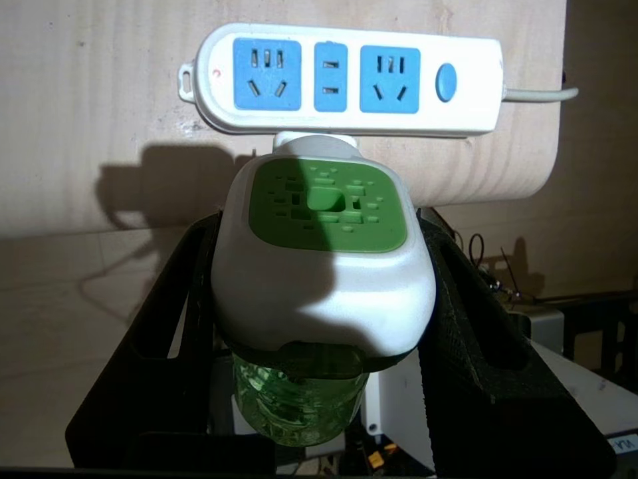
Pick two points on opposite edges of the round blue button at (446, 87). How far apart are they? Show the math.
Actual size ≈ 2.0 cm
Edges: (446, 63), (446, 101)
Size in pixels = 101 - 63 = 38 px
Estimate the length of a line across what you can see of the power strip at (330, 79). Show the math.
Actual size ≈ 18.3 cm
Edges: (178, 76), (503, 84)
Size in pixels = √((503 - 178)² + (84 - 76)²) = 325 px
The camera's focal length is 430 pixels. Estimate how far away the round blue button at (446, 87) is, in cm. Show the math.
Depth = focal length × actual size / size in pixels = 430 × 2.0 / 38 = 22.6 cm
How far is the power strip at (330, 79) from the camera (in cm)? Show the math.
Depth = focal length × actual size / size in pixels = 430 × 18.3 / 325 = 24.2 cm
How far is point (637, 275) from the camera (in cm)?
127.9
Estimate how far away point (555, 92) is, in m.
0.277
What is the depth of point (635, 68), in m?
1.092
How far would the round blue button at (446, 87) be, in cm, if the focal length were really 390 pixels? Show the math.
Depth = focal length × actual size / size in pixels = 390 × 2.0 / 38 = 20.5 cm
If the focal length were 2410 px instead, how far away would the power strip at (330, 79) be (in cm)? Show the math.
Depth = focal length × actual size / size in pixels = 2410 × 18.3 / 325 = 135.7 cm
